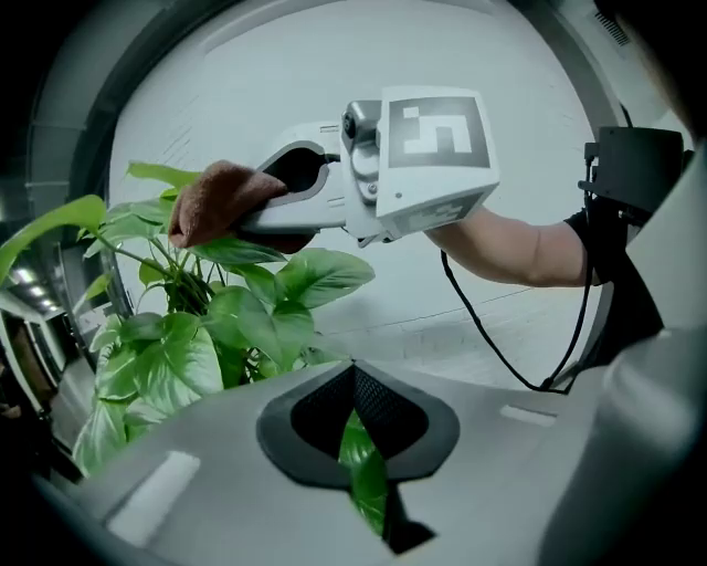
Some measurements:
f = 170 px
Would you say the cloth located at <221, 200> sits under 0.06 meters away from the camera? No.
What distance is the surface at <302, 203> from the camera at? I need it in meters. 0.124 meters.
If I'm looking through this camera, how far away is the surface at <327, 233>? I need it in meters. 0.515 meters.
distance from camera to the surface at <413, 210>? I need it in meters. 0.096 meters.
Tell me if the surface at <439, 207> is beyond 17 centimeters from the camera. No.
